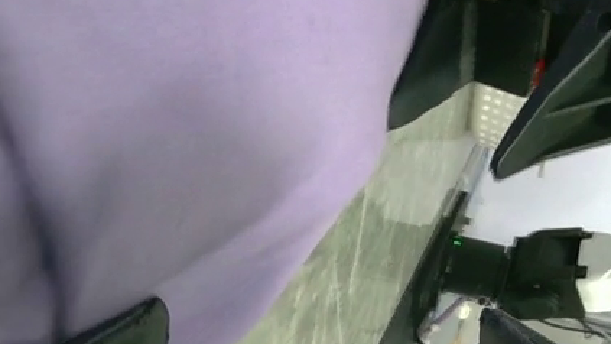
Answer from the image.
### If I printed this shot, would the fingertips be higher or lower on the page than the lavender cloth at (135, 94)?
Lower.

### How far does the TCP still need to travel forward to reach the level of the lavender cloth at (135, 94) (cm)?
Approximately 1.9 centimetres.

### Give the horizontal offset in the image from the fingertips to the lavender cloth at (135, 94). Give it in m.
0.038 metres left.

